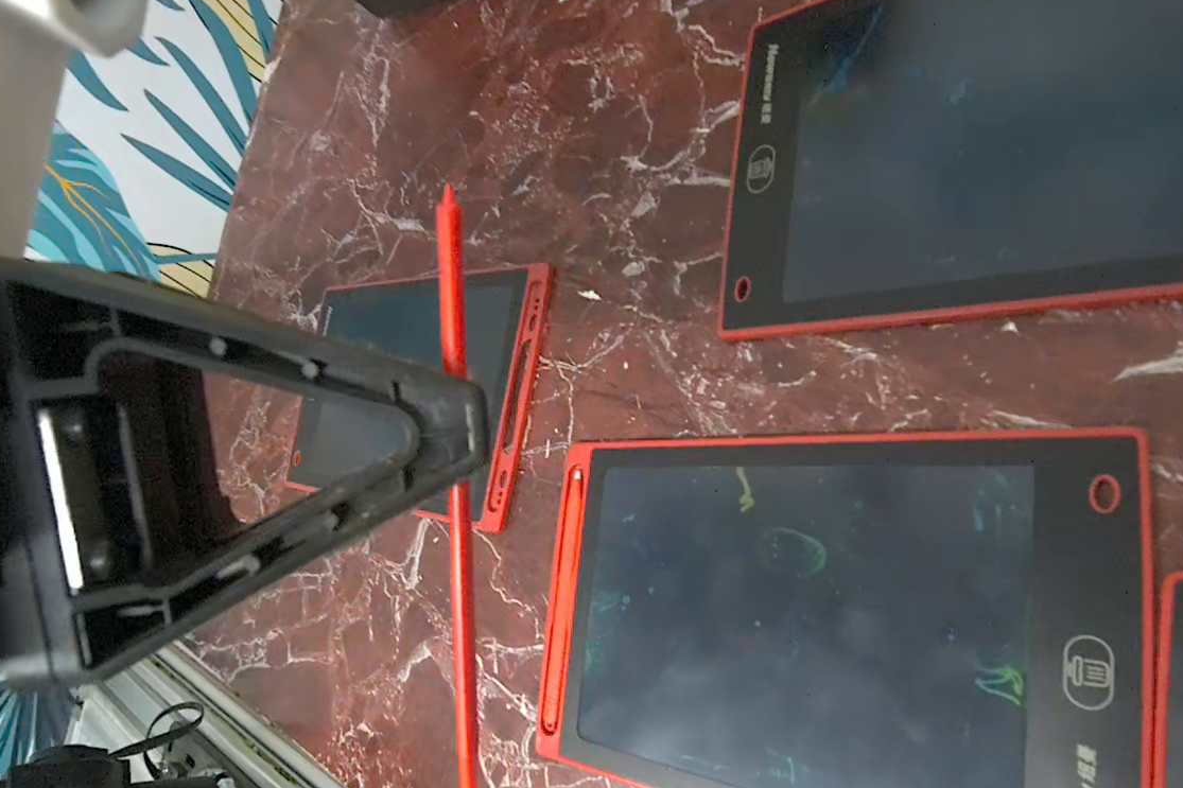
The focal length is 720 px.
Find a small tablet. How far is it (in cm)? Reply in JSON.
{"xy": [849, 622], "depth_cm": 26.6}
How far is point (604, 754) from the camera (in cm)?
32.4
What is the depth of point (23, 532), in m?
0.12
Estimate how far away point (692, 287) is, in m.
0.34
